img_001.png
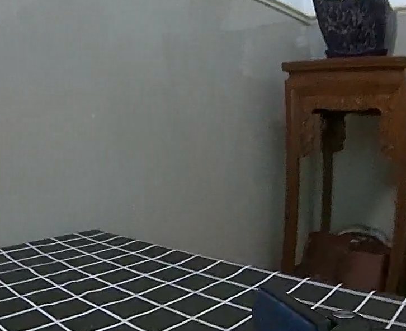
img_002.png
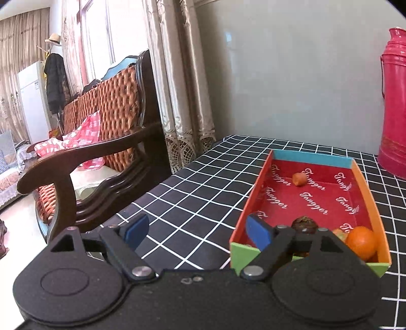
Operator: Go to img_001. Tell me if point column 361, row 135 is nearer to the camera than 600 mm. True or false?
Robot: False
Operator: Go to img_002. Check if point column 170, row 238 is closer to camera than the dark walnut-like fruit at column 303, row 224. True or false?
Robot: False
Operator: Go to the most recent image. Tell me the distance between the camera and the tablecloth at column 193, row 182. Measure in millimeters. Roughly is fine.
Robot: That's 384 mm.
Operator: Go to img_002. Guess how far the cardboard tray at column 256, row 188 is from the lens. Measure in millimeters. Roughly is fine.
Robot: I'd say 241 mm.
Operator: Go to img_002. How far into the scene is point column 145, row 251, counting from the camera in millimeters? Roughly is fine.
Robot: The camera is 232 mm from point column 145, row 251.
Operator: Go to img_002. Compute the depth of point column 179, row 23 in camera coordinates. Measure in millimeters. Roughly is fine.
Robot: The camera is 482 mm from point column 179, row 23.
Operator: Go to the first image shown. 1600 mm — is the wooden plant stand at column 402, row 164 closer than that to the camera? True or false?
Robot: True
